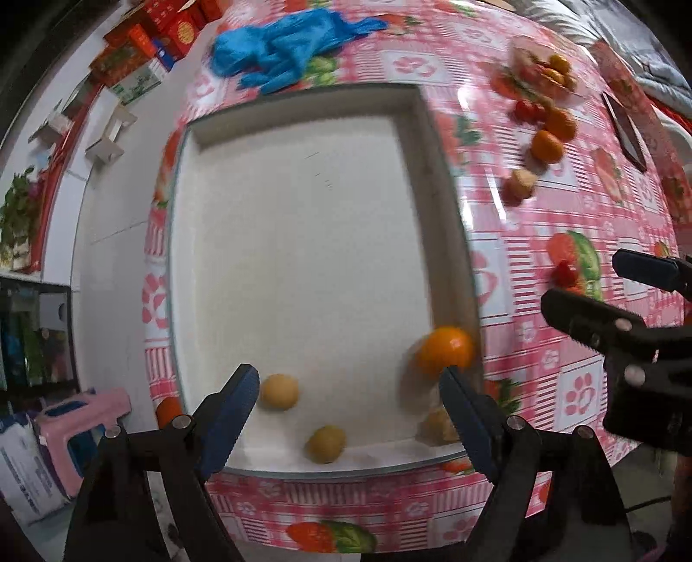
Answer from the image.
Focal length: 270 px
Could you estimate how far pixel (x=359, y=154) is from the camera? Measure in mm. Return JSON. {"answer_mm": 195}
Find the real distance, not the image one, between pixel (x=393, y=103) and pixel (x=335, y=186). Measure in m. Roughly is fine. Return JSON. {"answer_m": 0.10}
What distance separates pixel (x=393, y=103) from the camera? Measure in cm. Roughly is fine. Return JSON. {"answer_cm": 19}
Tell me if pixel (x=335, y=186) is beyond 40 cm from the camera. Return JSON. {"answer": false}
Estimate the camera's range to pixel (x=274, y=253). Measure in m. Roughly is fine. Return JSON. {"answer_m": 0.19}
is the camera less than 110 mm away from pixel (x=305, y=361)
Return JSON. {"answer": false}
